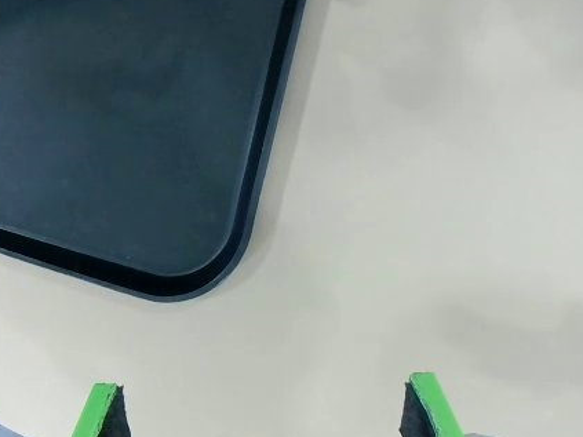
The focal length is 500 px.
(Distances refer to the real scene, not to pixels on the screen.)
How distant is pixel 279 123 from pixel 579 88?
194 mm

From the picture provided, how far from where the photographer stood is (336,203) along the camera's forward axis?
301mm

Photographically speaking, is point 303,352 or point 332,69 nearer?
point 332,69

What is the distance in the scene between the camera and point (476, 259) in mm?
298

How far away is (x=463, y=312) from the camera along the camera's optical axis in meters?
0.303

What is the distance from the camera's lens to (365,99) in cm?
29.1

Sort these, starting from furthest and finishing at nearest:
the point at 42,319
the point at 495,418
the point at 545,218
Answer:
the point at 42,319 → the point at 495,418 → the point at 545,218

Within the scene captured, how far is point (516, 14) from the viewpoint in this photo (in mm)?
273

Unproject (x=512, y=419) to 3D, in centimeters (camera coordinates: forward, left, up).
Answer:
(30.9, -15.8, -13.9)

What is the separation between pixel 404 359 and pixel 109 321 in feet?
0.666

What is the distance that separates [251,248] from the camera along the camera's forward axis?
31.1cm

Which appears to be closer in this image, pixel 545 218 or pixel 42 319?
pixel 545 218

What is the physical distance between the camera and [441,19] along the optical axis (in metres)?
0.279

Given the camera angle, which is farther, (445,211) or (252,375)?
(252,375)

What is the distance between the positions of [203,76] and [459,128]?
0.158 meters

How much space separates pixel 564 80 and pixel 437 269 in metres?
0.147

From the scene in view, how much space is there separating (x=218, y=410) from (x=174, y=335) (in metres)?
0.062

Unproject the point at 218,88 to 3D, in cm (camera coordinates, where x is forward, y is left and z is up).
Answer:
(29.6, 4.4, 7.9)

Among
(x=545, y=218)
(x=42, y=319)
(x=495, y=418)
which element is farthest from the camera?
(x=42, y=319)

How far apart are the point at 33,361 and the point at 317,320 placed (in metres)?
0.223

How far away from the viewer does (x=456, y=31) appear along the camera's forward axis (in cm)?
27.9

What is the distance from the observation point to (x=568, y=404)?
0.304 metres

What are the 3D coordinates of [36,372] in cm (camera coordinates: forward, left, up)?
(34.2, 19.9, -11.9)
